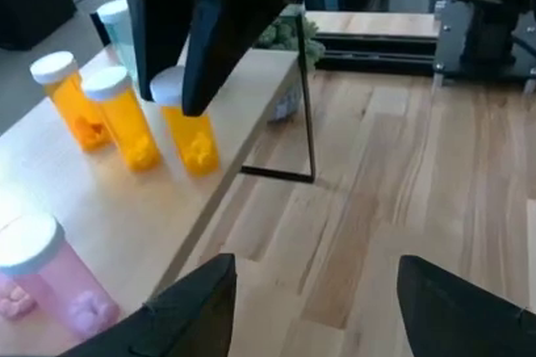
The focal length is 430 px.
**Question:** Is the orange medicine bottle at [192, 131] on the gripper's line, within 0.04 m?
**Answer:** no

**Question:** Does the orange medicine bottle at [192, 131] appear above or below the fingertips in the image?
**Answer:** above

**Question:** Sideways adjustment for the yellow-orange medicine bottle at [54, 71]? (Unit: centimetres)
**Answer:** left by 15.0 cm

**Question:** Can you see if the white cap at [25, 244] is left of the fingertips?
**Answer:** yes

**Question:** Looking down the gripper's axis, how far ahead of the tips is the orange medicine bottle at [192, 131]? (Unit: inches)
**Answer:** 5.6 in

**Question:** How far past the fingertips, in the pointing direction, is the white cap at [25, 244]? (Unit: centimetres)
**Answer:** 4.7 cm

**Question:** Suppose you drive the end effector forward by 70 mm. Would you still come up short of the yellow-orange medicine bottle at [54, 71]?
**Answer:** yes

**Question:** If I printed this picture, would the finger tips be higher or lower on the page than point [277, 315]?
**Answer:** higher

